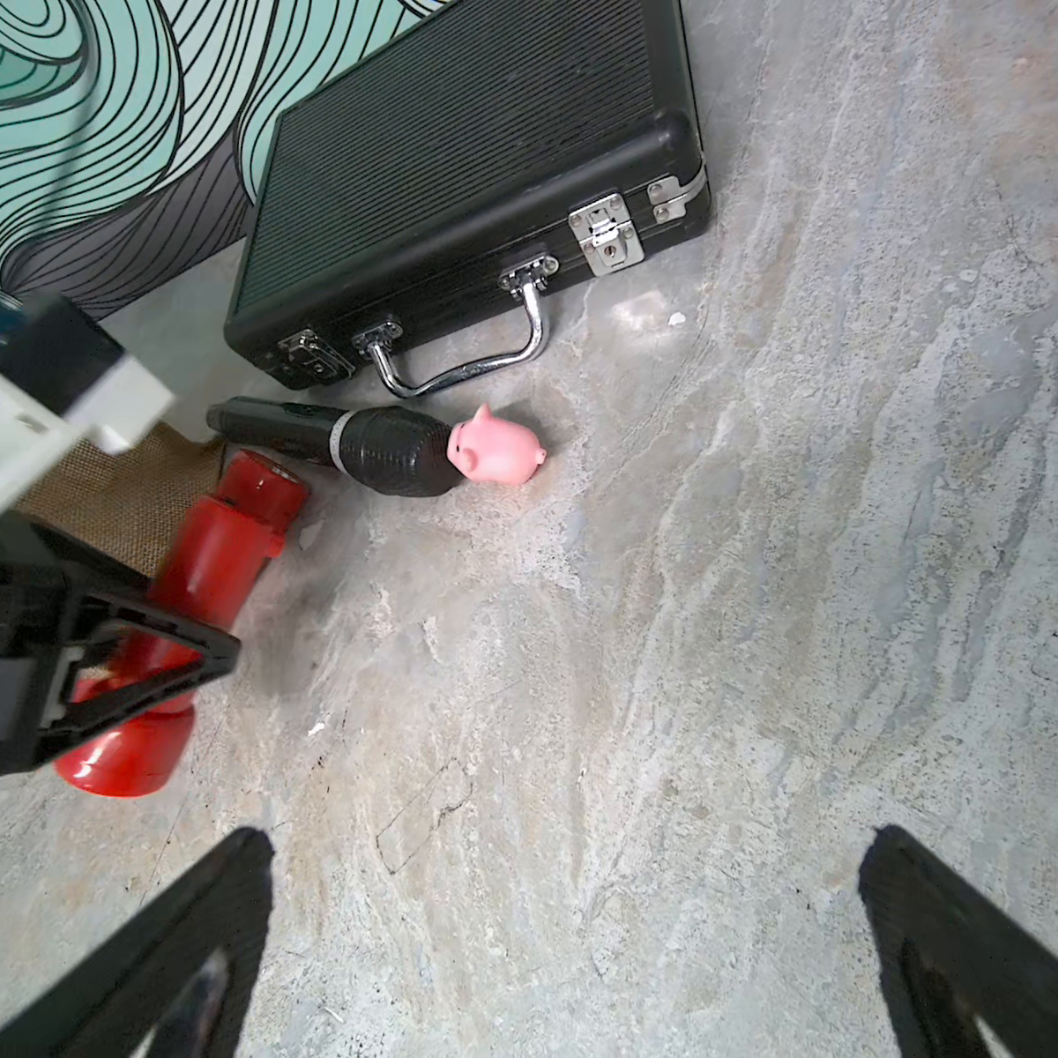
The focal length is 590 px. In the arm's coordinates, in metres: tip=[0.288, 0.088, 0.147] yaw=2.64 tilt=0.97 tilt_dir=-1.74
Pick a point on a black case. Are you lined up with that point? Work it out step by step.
Black case: at (505, 137)
Going straight down, the gripper lands at: (726, 840)
Gap right in the image ~ -0.068 m
Gap up in the image ~ 0.312 m
Image right, in the arm's axes = (cos(yaw), sin(yaw)) = (cos(2.64), sin(2.64)) = (-0.877, 0.481)
Image up, in the arm's axes = (-sin(yaw), cos(yaw)) = (-0.481, -0.877)
Move = gap right * image right + gap up * image up = -0.068 * (-0.877, 0.481) + 0.312 * (-0.481, -0.877) = (-0.090, -0.306) m
Goal = tip + move = (0.288, 0.088) + (-0.090, -0.306) = (0.198, -0.218) m
Length of the move = sqrt((-0.090)**2 + (-0.306)**2) = 0.319 m
Lined up (within 0.02 m)? 0.319 >= 0.02, so no
